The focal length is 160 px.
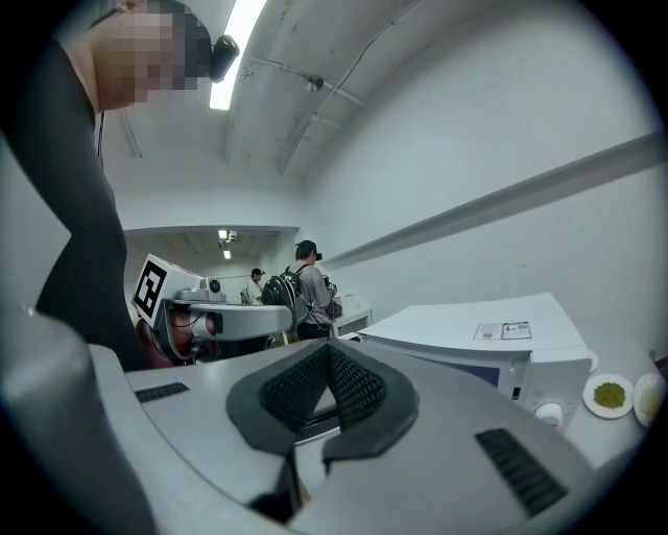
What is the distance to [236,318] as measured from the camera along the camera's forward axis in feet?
0.419

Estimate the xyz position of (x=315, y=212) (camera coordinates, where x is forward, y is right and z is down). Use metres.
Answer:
(2.470, -0.264, -0.839)

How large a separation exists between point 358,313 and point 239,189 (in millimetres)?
2495

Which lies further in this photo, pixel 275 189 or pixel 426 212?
pixel 275 189

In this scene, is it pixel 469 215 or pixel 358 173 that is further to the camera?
pixel 358 173

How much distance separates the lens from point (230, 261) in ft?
16.426

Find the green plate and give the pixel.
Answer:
(610, 396)

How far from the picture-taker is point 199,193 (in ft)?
5.857

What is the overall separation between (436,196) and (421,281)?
742 mm

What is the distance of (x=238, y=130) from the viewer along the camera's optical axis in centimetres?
154.4

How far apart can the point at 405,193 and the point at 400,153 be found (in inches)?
15.74

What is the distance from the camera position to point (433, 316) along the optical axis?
36.3 cm

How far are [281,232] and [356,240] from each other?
2892 mm

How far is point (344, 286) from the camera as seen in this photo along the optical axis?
225.6cm

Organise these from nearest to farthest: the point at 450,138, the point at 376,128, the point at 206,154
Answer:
the point at 450,138
the point at 376,128
the point at 206,154

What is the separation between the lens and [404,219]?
4.185 ft

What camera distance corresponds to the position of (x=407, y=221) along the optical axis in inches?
49.37

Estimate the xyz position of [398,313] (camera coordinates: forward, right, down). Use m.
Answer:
(0.472, 0.212, 0.159)
